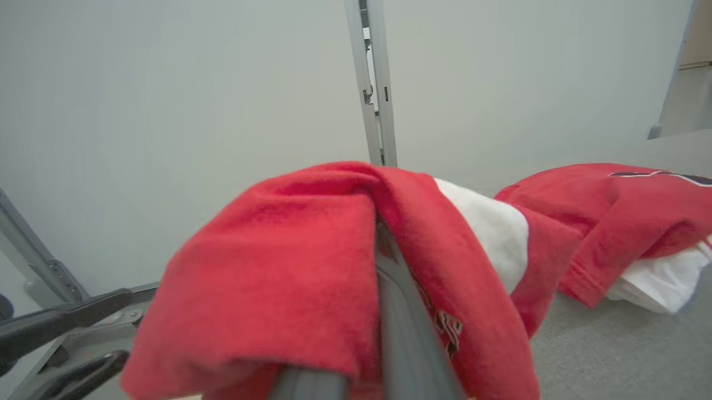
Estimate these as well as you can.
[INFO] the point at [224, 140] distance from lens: 27.1 in
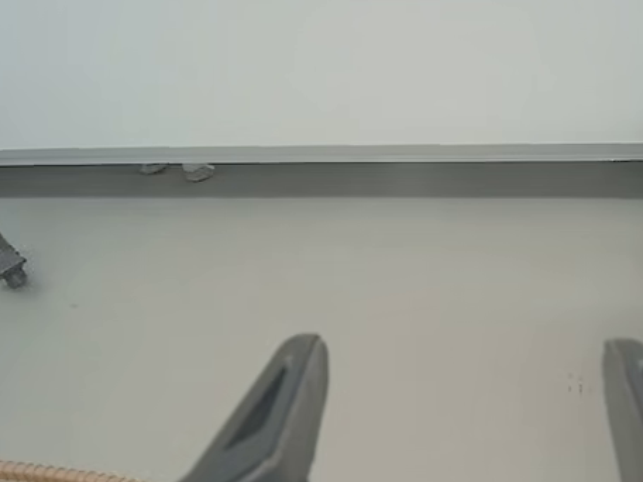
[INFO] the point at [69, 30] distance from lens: 28.9 in
